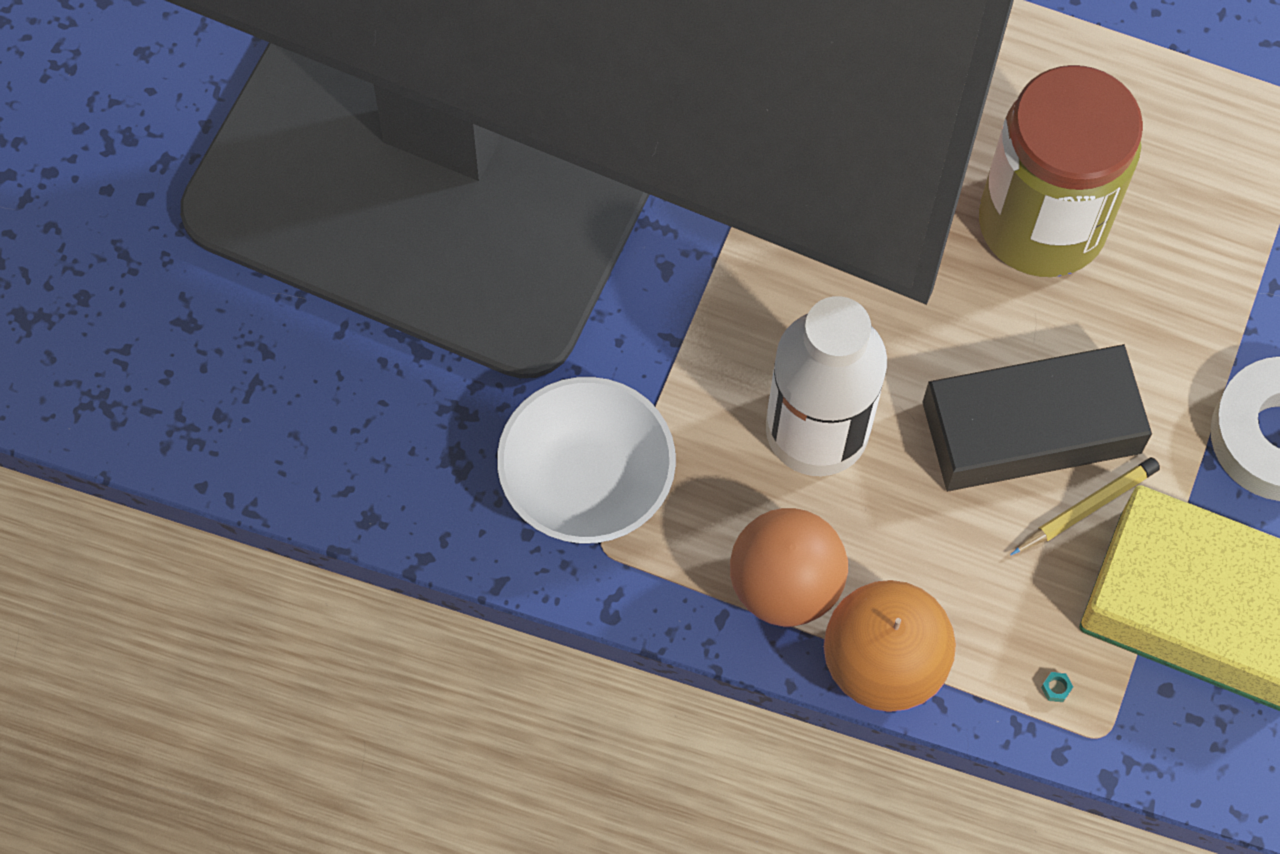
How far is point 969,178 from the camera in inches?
52.35

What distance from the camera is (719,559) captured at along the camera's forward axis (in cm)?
124.9

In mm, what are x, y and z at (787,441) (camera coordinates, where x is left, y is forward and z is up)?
(-72, 1241, -7)

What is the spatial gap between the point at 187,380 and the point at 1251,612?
53.7 cm

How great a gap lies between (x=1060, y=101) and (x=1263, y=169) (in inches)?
6.68

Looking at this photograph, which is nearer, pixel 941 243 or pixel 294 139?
pixel 941 243

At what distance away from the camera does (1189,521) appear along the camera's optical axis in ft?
4.002

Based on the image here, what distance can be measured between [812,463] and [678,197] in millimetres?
149

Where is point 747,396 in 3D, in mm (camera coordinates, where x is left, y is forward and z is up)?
(-54, 1282, 15)

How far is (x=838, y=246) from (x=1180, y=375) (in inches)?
8.50

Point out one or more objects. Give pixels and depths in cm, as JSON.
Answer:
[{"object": "pencil", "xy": [1091, 503], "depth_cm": 125.4}, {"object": "block", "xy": [1036, 417], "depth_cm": 124.7}]

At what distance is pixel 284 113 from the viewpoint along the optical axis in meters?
1.330

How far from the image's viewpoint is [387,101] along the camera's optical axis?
127.9cm

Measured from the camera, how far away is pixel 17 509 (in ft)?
7.178

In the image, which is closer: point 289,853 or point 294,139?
point 294,139

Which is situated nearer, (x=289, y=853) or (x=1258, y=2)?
(x=1258, y=2)

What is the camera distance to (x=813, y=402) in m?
1.185

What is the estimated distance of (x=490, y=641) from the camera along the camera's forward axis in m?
2.148
